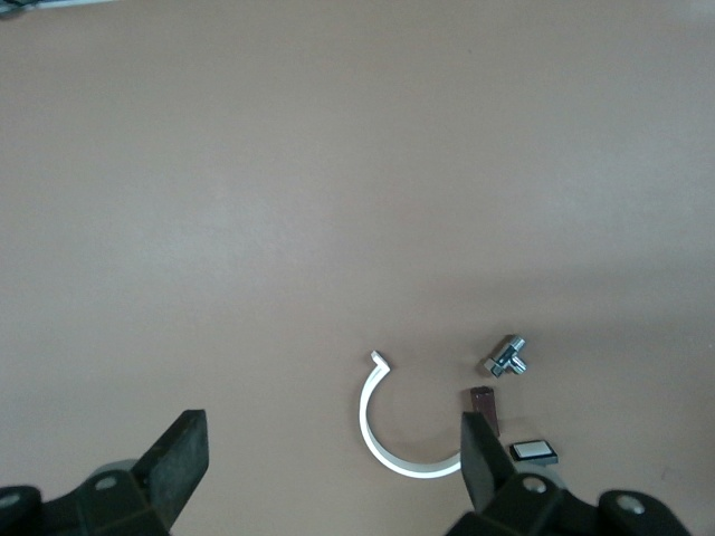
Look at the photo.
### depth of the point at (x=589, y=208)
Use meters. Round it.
Depth: 0.55 meters.

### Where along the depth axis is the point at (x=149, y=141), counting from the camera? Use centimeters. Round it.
I'd estimate 56 centimeters.

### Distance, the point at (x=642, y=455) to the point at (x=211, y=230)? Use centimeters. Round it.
I get 64 centimeters.

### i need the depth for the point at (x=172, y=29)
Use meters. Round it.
The point at (x=172, y=29) sits about 0.56 meters away.

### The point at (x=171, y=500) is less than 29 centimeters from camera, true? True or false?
True.

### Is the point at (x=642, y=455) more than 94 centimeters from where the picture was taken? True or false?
False.

